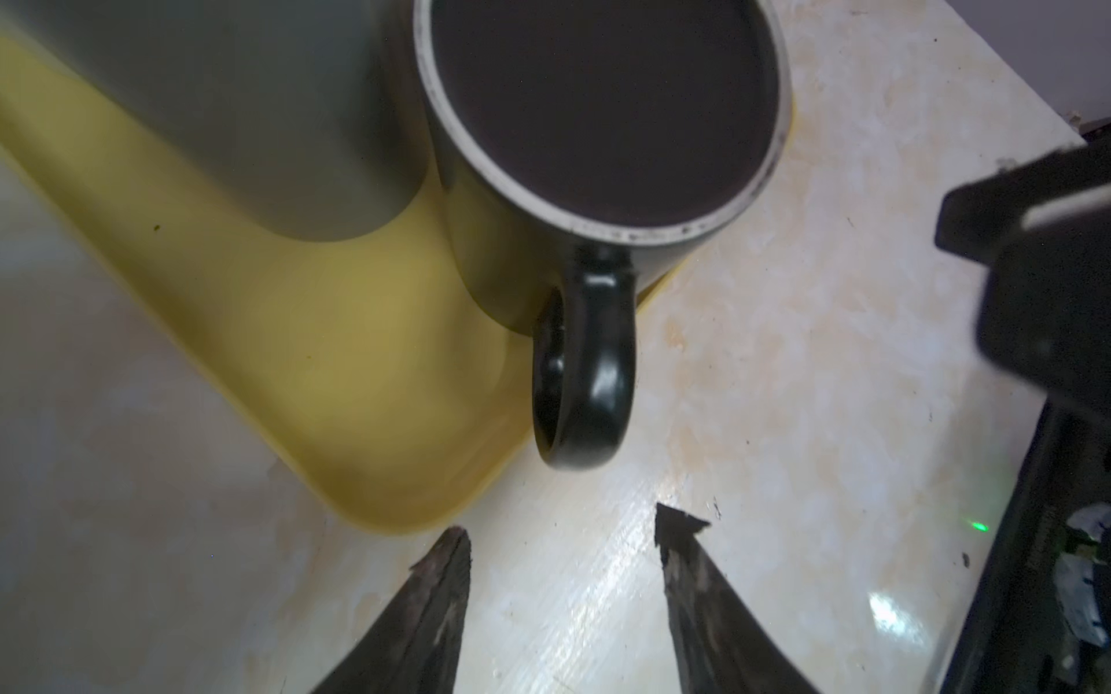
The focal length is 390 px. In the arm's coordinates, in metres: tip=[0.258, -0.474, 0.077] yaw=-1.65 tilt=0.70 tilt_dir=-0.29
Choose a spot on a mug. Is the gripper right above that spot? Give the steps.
Mug: pixel (553, 268)
Spot straight below the gripper: (530, 502)
Offset right in the image ≈ -0.005 m, ignoring height (the point only appears right of the landing spot because of the viewpoint)
Offset up in the image ≈ 0.061 m
Image right, in the arm's axes = (cos(yaw), sin(yaw)) = (cos(-1.65), sin(-1.65)) = (-0.079, -0.997)
Image up, in the arm's axes = (-sin(yaw), cos(yaw)) = (0.997, -0.079)
Move = offset right · image right + offset up · image up = -0.005 · (-0.079, -0.997) + 0.061 · (0.997, -0.079) = (0.061, 0.000) m
Goal = tip + move = (0.258, -0.474) + (0.061, 0.000) = (0.319, -0.474) m
Distance to move = √(0.061² + 0.000²) = 0.061 m
Lined up (within 0.02 m)? 0.061 ≥ 0.02, so no
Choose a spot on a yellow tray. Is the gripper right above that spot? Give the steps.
Yellow tray: pixel (345, 340)
Spot straight below the gripper: (530, 502)
Offset right in the image ≈ -0.073 m
Offset up in the image ≈ 0.058 m
Image right, in the arm's axes = (cos(yaw), sin(yaw)) = (cos(-1.65), sin(-1.65)) = (-0.079, -0.997)
Image up, in the arm's axes = (-sin(yaw), cos(yaw)) = (0.997, -0.079)
Move = offset right · image right + offset up · image up = -0.073 · (-0.079, -0.997) + 0.058 · (0.997, -0.079) = (0.064, 0.068) m
Goal = tip + move = (0.258, -0.474) + (0.064, 0.068) = (0.322, -0.406) m
Distance to move = √(0.064² + 0.068²) = 0.093 m
Lined up (within 0.02 m)? 0.093 ≥ 0.02, so no
